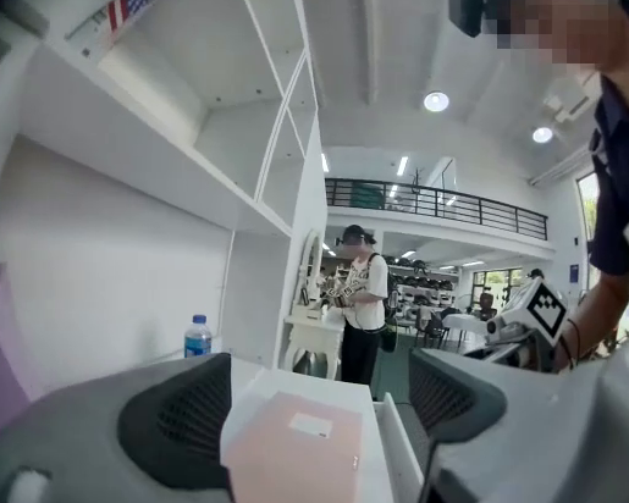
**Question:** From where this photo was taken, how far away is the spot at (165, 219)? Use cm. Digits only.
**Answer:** 41.9

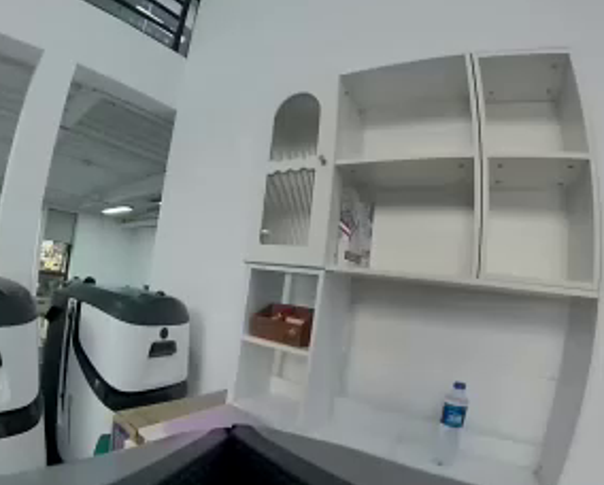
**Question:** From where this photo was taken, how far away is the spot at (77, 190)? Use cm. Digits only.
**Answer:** 399.4

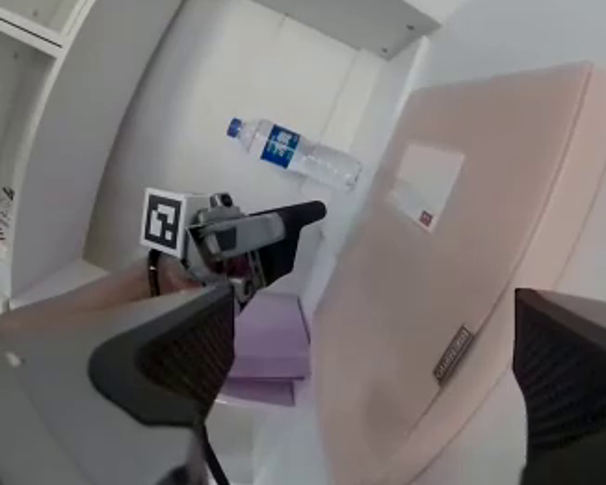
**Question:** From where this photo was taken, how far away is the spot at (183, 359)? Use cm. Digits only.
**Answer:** 7.1

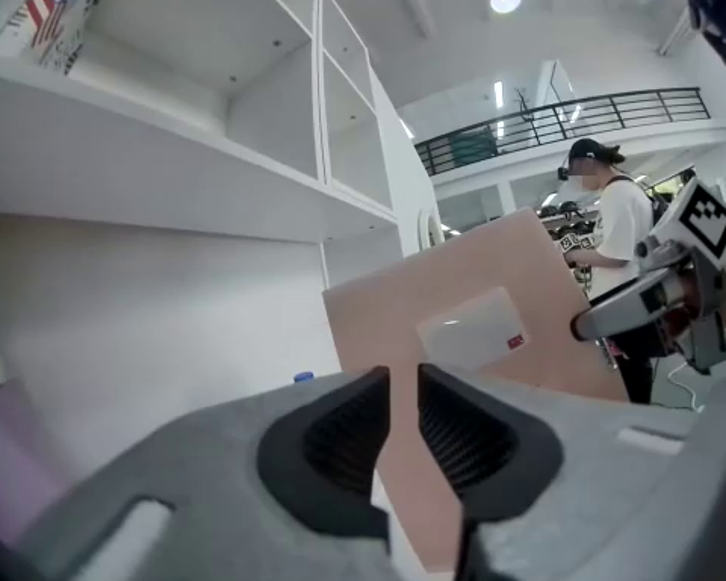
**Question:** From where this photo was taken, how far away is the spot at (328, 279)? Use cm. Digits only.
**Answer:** 67.6

